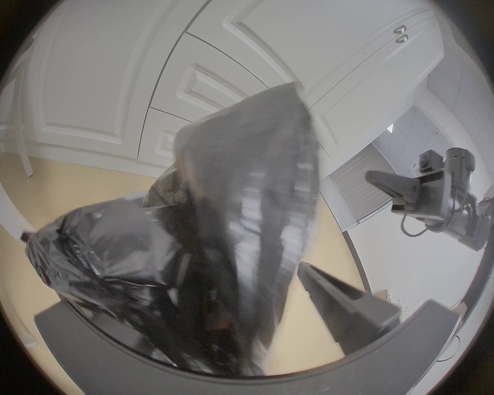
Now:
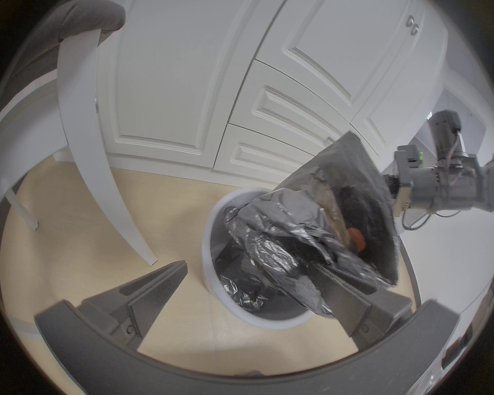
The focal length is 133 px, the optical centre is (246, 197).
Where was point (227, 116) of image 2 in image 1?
[148, 99]
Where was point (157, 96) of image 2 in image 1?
[78, 79]
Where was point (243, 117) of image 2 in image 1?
[166, 101]
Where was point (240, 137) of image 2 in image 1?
[164, 124]
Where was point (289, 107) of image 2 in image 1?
[223, 92]
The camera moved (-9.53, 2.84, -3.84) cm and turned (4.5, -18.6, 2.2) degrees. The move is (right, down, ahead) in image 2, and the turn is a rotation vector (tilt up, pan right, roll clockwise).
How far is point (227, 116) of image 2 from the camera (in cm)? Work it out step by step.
Same point in image 1: (148, 99)
Lens distortion: too large to triangulate
Estimated depth ≈ 33.2 cm
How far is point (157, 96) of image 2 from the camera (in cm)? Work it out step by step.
Same point in image 1: (78, 79)
Lens distortion: too large to triangulate
Estimated depth ≈ 24.8 cm
